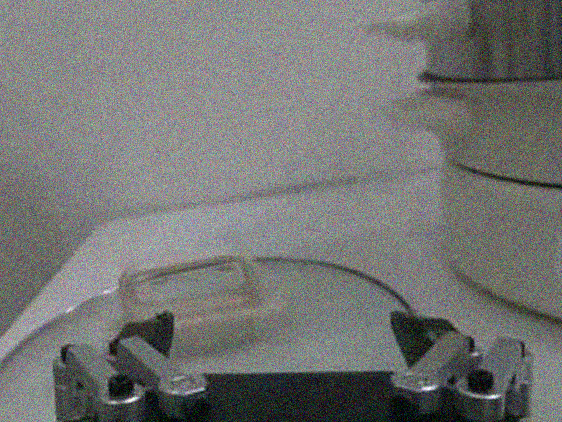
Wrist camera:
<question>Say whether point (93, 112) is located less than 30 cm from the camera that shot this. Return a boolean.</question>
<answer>False</answer>
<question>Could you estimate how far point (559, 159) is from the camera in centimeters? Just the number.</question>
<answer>29.2</answer>
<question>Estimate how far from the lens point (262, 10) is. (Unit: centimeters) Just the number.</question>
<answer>65.3</answer>
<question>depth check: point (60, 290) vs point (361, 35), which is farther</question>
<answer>point (361, 35)</answer>
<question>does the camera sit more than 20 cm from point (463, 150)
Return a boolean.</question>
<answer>True</answer>
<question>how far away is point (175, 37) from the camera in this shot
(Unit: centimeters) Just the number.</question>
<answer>65.9</answer>
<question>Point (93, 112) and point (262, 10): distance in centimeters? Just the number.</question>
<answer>25.0</answer>
